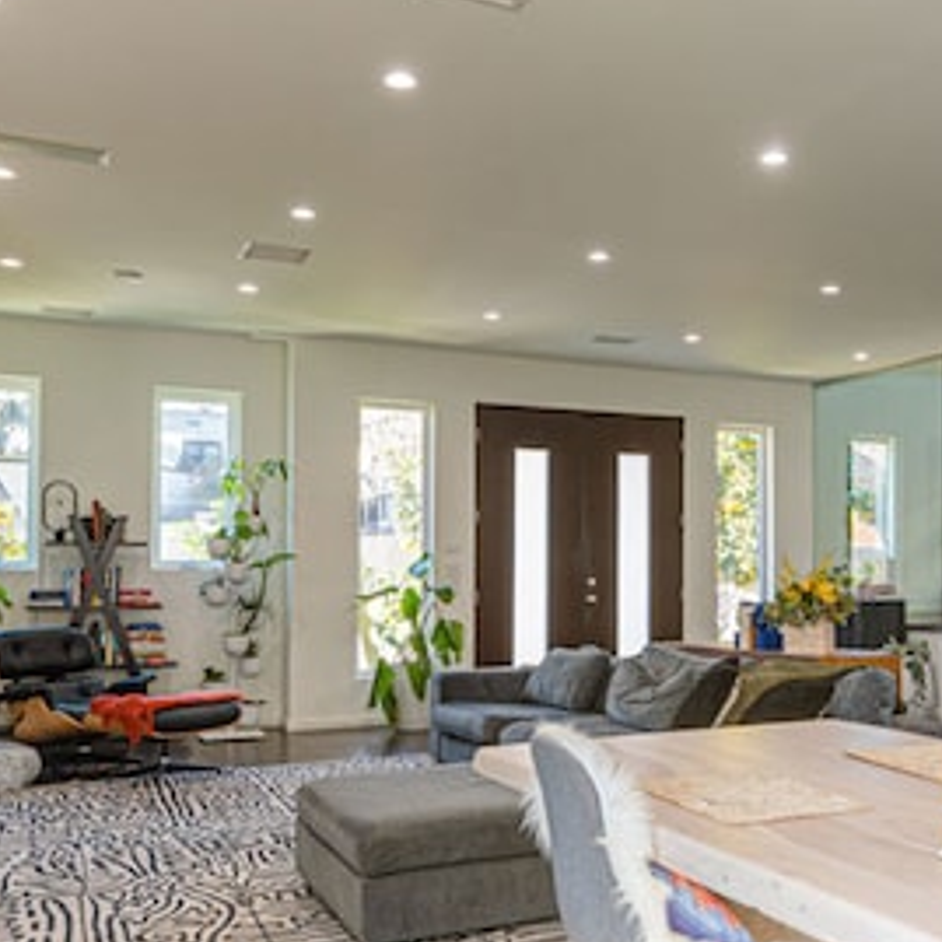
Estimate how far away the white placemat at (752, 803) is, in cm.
216.2
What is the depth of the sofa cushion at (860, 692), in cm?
459.4
